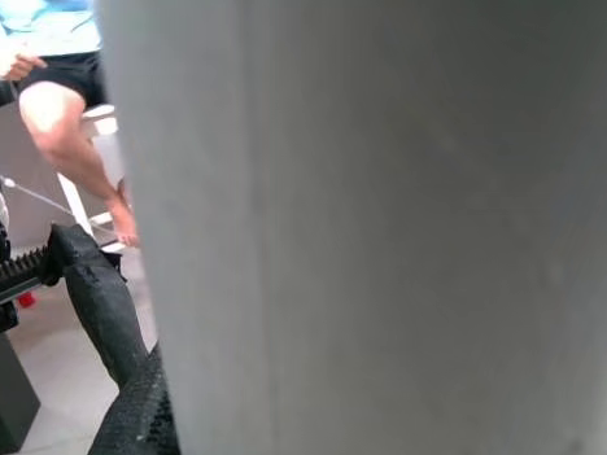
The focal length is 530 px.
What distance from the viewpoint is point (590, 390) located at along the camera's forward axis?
0.184 feet

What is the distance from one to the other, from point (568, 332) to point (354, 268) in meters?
0.023

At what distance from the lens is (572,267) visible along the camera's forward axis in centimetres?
4.9

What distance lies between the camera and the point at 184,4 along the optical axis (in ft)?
0.154

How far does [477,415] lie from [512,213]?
0.023 metres

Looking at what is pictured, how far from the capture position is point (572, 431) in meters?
0.058

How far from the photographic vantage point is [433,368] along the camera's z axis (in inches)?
2.10

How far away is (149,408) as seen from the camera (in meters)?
0.068

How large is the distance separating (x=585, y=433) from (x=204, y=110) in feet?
0.178

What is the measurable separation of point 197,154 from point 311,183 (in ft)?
0.038

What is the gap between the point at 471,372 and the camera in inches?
2.10

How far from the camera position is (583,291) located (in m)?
0.050

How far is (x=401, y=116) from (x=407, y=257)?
1.3 centimetres

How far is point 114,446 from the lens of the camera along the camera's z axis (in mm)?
64

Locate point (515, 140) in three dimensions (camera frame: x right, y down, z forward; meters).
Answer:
(0.018, -0.007, 0.045)

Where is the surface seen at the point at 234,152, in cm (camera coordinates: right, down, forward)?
(-0.7, -0.7, 4.9)

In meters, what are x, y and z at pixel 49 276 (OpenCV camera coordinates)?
(-0.085, 0.017, 0.175)
